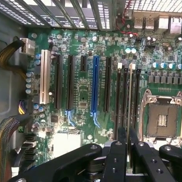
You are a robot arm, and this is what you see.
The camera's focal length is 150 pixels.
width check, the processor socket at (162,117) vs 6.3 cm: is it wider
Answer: Nope.
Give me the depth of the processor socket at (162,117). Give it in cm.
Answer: 25.8 cm.
